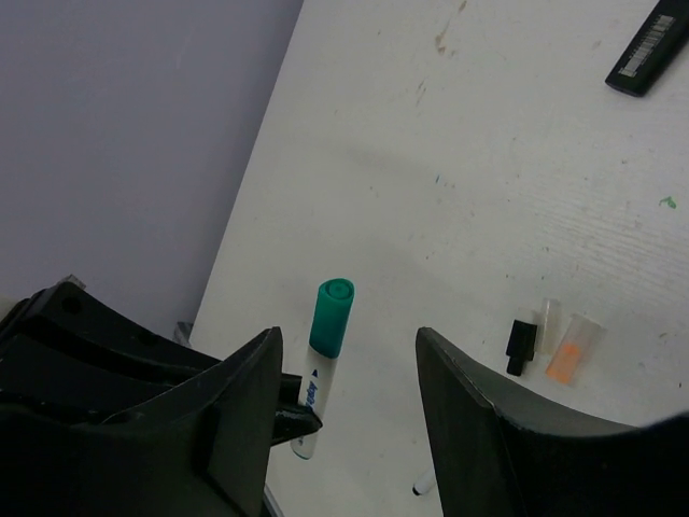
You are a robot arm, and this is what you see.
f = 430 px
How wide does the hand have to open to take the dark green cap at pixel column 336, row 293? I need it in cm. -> Something like 1.1 centimetres.
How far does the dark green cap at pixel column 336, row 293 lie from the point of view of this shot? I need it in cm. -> I'd estimate 14.1 centimetres.
